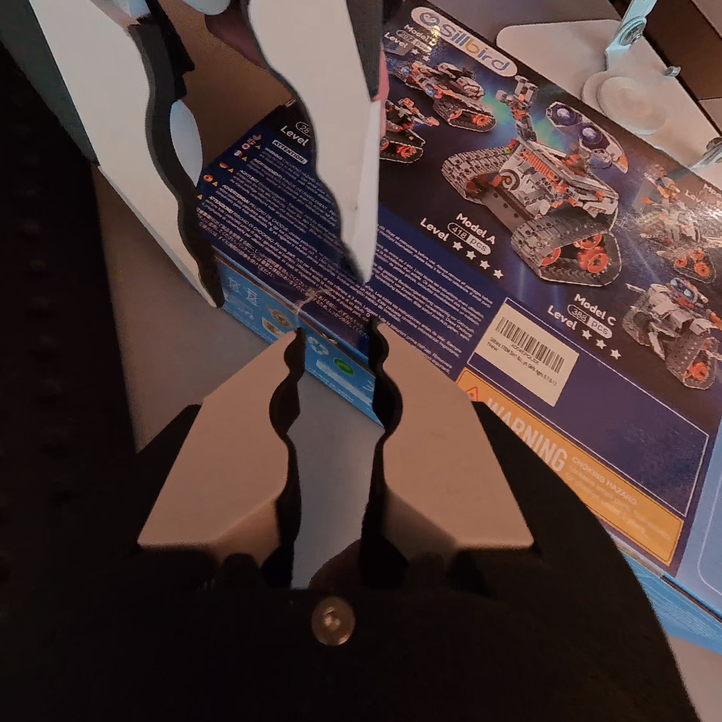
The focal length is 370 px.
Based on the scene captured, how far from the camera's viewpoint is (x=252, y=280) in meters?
0.153

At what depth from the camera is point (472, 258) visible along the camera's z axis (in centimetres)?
17.7

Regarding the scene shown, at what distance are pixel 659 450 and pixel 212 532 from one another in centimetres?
18.2

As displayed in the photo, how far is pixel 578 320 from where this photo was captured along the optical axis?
0.583 feet

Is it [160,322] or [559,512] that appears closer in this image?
[559,512]

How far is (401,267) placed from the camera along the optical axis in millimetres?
168

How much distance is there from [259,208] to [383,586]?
186 millimetres

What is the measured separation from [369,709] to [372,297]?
136 mm

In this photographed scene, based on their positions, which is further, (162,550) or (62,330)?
(62,330)

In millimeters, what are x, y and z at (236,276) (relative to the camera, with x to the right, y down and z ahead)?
(-54, -37, 156)

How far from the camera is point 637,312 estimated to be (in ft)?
0.611

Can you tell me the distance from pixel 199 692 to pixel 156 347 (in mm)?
179

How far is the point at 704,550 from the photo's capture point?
15.3 cm

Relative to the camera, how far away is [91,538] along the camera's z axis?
0.059 m

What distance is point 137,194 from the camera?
12.1 cm

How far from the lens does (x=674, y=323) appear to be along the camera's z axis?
18.8 centimetres

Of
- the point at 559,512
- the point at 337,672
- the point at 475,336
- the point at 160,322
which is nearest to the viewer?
the point at 337,672

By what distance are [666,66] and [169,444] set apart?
539 mm

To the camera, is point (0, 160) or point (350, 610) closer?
point (350, 610)

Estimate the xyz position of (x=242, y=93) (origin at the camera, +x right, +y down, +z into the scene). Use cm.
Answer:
(-8.5, -18.9, 25.7)

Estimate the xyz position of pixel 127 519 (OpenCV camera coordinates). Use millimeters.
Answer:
(-42, 28, 63)

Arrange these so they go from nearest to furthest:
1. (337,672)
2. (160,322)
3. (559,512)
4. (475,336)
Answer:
(337,672)
(559,512)
(475,336)
(160,322)

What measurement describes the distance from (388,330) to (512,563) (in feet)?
0.266
